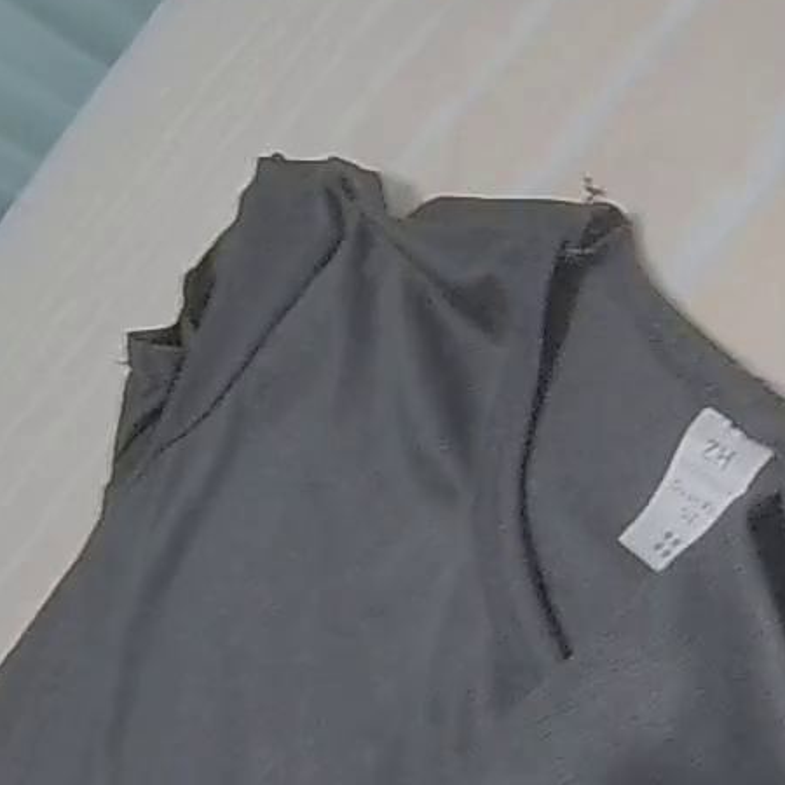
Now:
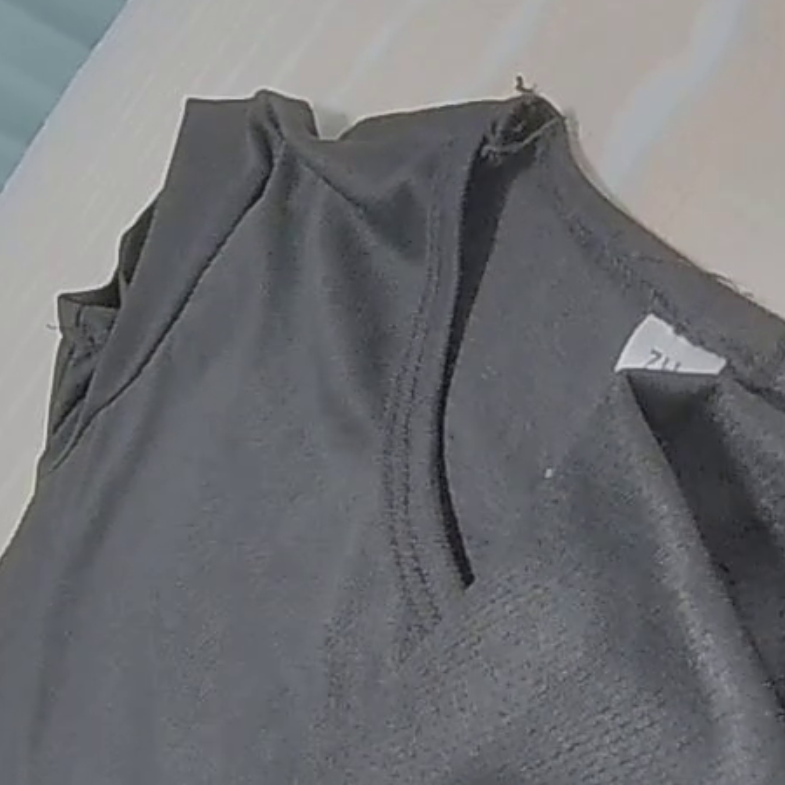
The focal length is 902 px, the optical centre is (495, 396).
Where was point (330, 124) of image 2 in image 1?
[401, 196]
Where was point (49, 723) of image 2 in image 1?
[128, 735]
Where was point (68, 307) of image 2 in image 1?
[135, 344]
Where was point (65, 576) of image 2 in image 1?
[138, 600]
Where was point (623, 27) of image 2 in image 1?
[684, 142]
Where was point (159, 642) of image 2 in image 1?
[248, 666]
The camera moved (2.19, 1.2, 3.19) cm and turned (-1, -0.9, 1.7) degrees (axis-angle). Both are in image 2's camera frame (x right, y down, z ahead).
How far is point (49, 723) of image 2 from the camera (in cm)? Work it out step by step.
Same point in image 1: (128, 735)
Lens distortion: too large to triangulate
Depth by eye ~ 25.3 cm
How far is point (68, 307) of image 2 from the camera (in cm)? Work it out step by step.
Same point in image 1: (135, 344)
Lens distortion: too large to triangulate
Depth by eye ~ 34.3 cm
